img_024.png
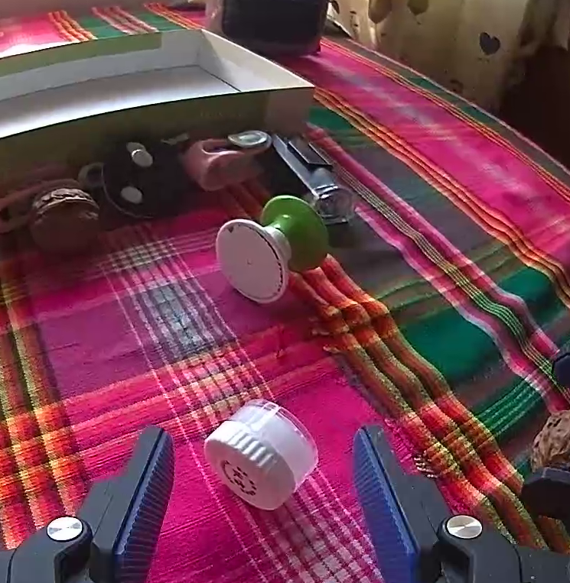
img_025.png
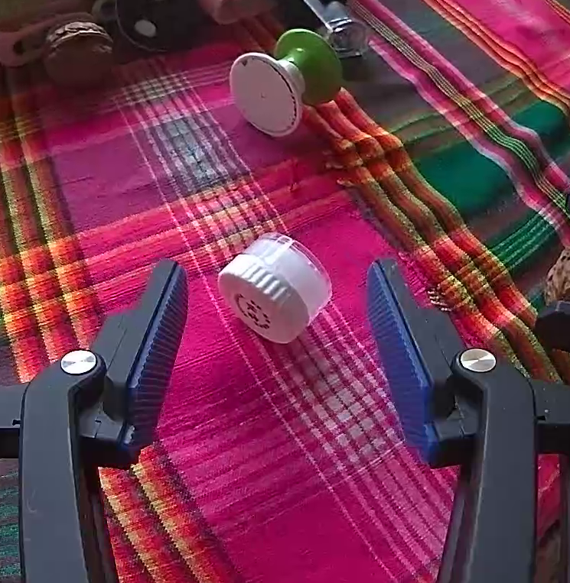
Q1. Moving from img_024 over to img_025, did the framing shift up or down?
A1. Down

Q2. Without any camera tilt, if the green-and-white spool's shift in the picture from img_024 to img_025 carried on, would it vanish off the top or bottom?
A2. Top

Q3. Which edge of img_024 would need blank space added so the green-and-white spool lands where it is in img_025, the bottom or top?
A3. Bottom

